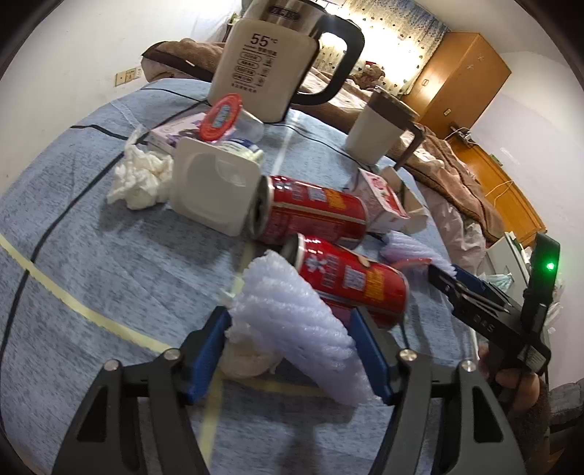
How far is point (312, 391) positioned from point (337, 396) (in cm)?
2.2

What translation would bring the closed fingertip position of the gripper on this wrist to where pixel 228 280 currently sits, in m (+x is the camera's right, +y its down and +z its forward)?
(-0.039, -0.016, 0.013)

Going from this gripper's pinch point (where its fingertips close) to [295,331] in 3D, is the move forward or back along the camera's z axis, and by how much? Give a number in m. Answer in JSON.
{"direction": "back", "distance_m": 0.036}

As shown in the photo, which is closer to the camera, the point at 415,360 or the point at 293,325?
the point at 415,360

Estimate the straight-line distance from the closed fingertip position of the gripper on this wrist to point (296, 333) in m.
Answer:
0.036

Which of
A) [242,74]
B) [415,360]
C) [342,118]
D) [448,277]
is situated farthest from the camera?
[342,118]

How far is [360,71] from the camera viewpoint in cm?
193.1

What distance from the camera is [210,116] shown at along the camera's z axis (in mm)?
160

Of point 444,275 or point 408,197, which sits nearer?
point 444,275

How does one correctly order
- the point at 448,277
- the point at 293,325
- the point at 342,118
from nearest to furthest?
the point at 293,325
the point at 448,277
the point at 342,118

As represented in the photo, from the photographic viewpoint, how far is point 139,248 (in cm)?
12.7

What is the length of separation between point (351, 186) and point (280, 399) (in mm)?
232

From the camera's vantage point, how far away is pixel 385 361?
0.231ft

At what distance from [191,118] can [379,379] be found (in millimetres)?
245

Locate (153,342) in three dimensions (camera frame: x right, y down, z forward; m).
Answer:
(-0.075, 0.051, 0.100)

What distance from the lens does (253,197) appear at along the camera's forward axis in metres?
0.143

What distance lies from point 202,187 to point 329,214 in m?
0.091

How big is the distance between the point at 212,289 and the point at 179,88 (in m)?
0.377

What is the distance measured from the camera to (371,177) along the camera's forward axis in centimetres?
24.6

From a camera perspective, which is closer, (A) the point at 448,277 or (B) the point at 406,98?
(A) the point at 448,277

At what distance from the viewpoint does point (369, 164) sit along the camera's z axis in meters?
0.369

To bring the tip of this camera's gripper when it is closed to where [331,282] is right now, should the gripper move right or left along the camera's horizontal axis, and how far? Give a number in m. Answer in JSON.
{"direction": "right", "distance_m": 0.024}

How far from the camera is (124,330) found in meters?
0.096

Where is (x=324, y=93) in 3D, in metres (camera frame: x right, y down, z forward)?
(0.057, -0.256, 0.296)

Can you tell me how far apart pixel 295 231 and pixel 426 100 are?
2.472 m

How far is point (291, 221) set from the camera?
146 millimetres

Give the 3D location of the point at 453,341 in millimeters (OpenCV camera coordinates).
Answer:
(198, 108, 201)
